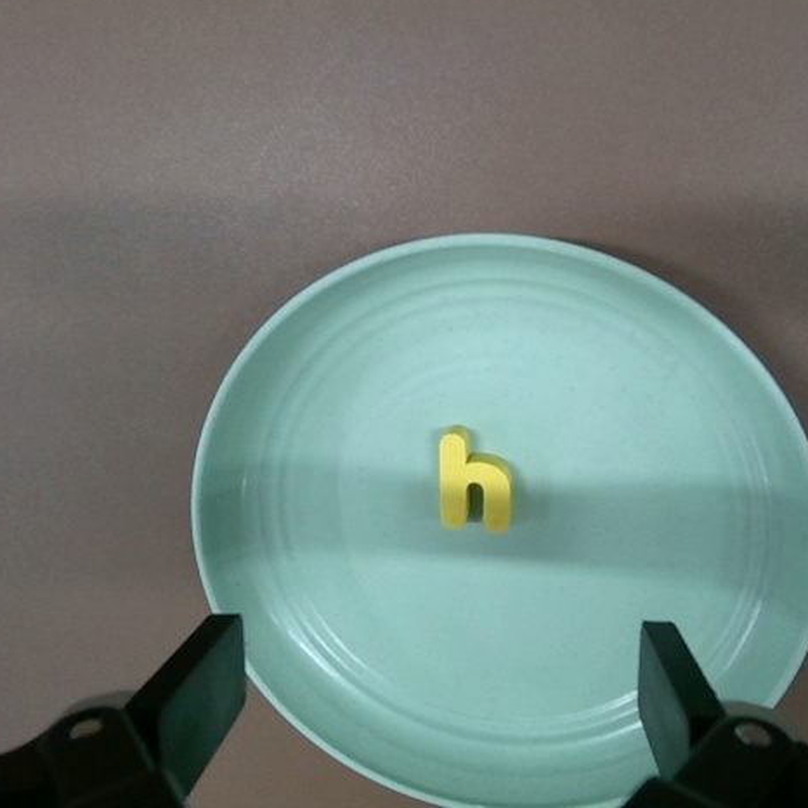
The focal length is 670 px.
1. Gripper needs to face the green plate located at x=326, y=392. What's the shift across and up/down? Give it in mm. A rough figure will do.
left 43 millimetres / up 59 millimetres
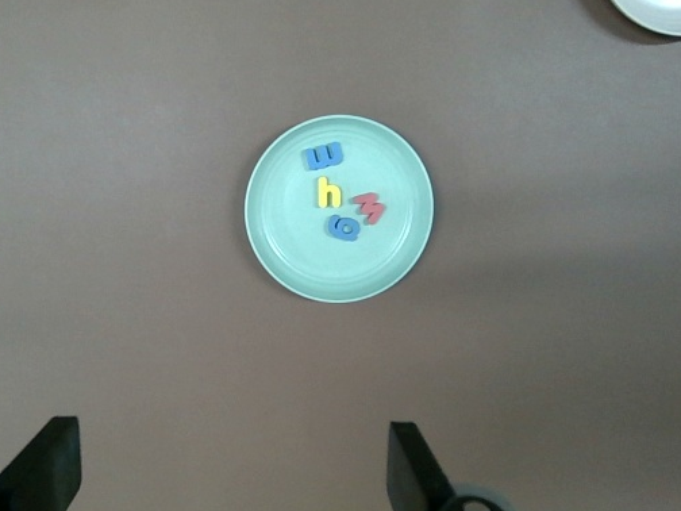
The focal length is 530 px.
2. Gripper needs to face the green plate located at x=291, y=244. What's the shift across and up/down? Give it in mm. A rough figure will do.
right 36 millimetres / up 31 millimetres
